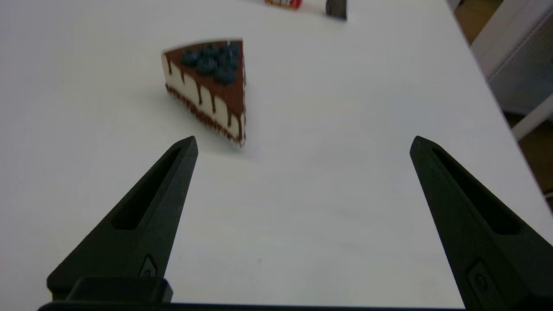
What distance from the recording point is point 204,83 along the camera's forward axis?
188mm

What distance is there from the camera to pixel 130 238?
73 millimetres

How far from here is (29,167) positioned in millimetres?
187
